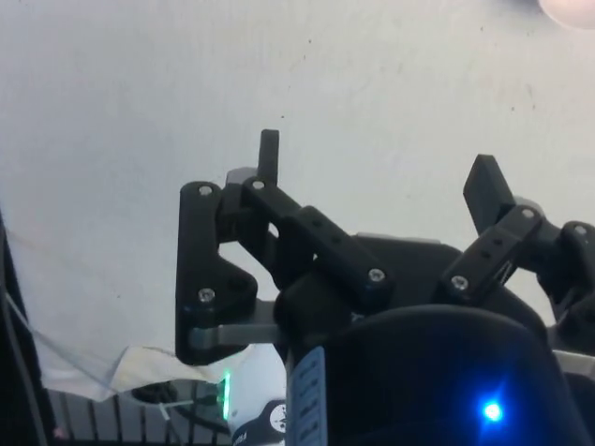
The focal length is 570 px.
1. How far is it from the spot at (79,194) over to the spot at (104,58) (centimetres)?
roughly 17.1 cm
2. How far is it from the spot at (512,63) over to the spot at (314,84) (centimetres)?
roughly 18.2 cm
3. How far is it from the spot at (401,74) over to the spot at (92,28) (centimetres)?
roughly 28.1 cm
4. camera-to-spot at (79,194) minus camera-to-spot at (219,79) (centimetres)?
Roughly 9.5 cm farther from the camera.
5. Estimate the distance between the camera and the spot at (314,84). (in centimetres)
That's 54.0 cm.
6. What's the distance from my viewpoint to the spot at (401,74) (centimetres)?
The spot at (401,74) sits about 53.4 cm away.
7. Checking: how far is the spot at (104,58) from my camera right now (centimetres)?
Estimated at 53.0 cm.
